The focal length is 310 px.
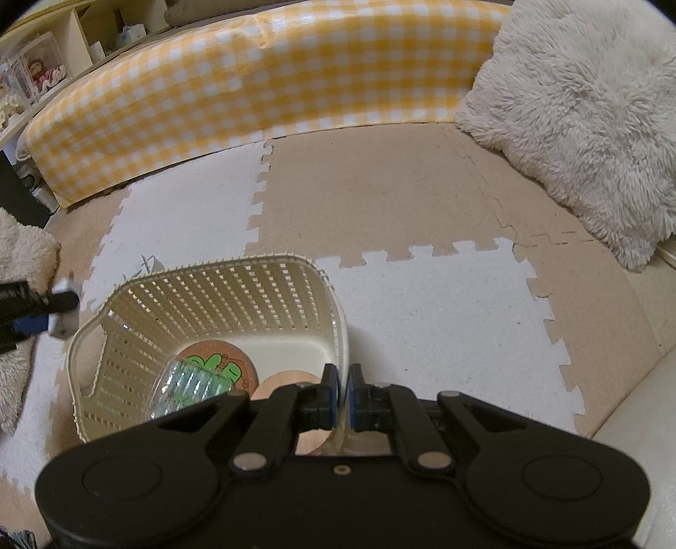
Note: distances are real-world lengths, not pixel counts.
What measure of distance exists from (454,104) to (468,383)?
440mm

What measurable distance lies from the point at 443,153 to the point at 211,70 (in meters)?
0.35

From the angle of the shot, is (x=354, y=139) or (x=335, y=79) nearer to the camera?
(x=335, y=79)

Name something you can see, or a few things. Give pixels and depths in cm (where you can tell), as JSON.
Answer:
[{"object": "plain round wooden disc", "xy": [286, 380]}, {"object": "green drawing", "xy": [216, 361], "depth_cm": 25.1}, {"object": "cream perforated plastic basket", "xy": [219, 295], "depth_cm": 21.7}, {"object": "shaggy cream cushion", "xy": [583, 118], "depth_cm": 23.1}]

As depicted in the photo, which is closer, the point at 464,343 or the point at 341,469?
the point at 341,469

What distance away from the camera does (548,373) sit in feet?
0.72

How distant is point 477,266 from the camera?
0.29 metres

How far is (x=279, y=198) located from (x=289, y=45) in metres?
0.22

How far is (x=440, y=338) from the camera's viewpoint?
0.25 metres

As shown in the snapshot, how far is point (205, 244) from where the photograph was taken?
348 mm

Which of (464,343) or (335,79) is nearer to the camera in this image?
(464,343)

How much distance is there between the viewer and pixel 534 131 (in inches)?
11.56

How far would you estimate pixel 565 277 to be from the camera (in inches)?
10.55

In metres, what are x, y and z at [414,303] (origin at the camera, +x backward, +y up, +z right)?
(-0.274, -0.009, 0.061)

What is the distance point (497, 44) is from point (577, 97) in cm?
15.9

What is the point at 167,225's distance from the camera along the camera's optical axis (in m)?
0.38

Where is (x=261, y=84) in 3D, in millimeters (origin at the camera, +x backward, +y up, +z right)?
(-369, 300, -120)

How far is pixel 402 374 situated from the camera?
9.43 inches
